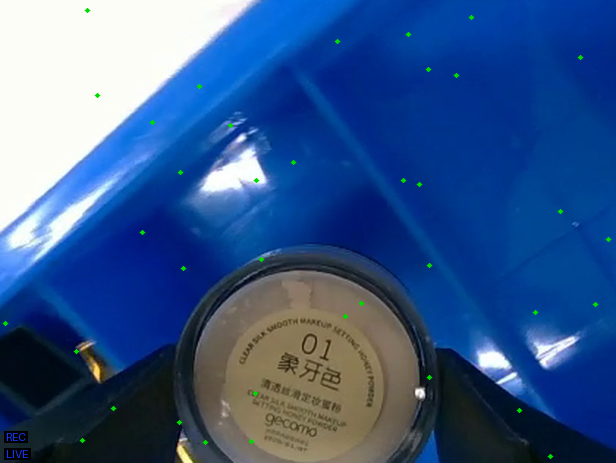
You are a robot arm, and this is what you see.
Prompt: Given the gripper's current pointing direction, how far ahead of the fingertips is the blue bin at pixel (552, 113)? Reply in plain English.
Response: The blue bin at pixel (552, 113) is 7.0 cm ahead.

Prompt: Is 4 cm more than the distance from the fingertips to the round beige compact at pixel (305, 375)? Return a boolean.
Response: True

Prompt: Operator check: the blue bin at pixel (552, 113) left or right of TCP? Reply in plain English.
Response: It's right for the blue bin at pixel (552, 113).

